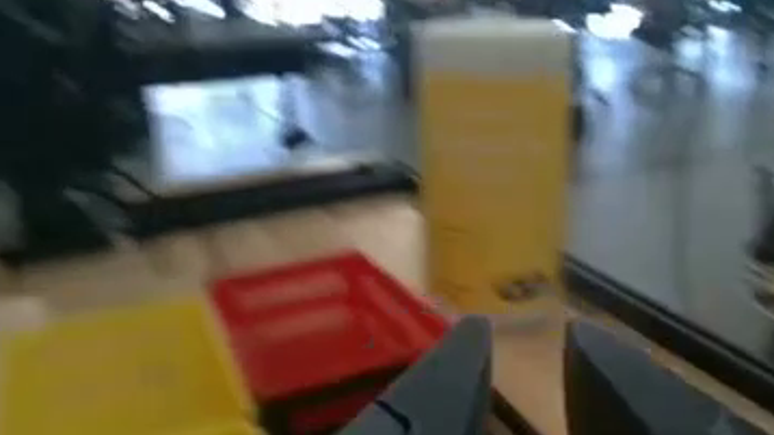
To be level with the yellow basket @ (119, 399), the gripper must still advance 269mm.
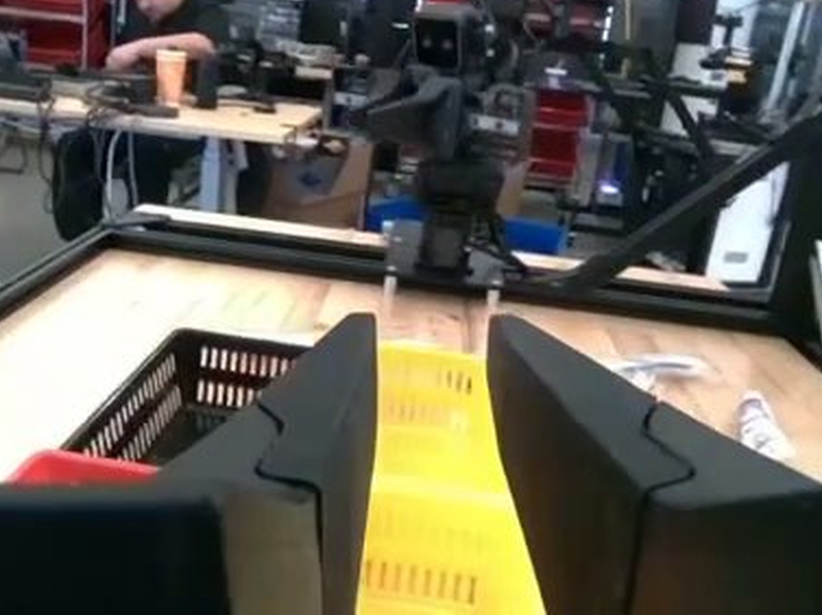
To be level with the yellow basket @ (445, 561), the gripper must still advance 162mm.
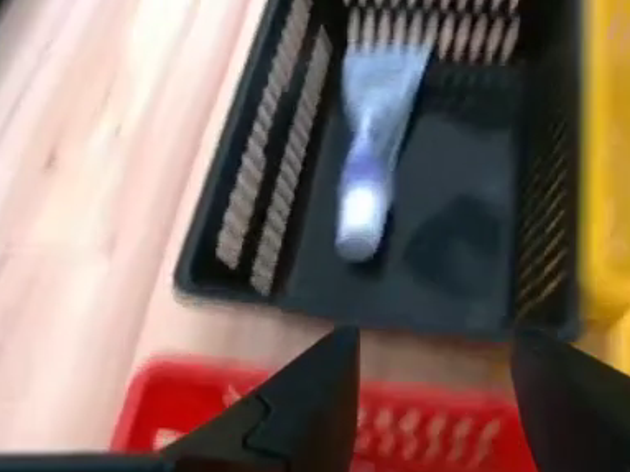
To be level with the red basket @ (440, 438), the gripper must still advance 25mm.
